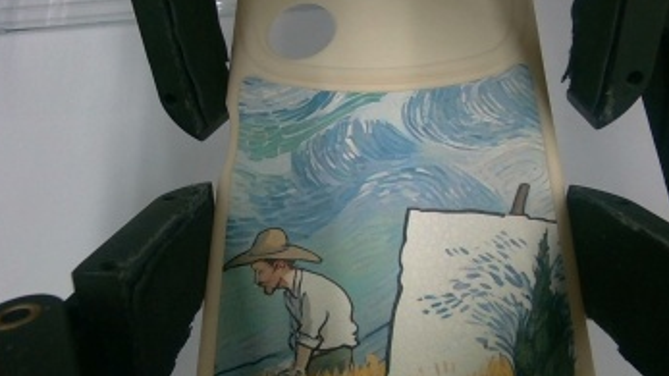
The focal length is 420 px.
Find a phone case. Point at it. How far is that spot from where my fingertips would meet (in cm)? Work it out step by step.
Where the fingertips would meet: pixel (386, 207), depth ≈ 11.4 cm
Phone case: pixel (394, 299), depth ≈ 7.6 cm
Forward = object depth - fingertip depth = 7.6 - 11.4 = -3.8 cm
Right of the fingertips ≈ -0.2 cm
Down from the fingertips ≈ 1.4 cm
Total distance = sqrt(forward^2 + right^2 + down^2) = sqrt((-3.8)^2 + (-0.2)^2 + 1.4^2) = 4.1 cm
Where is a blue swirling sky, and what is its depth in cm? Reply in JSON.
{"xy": [351, 157], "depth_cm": 8.5}
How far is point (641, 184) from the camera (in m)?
0.213
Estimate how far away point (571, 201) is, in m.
0.083
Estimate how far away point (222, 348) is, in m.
0.074
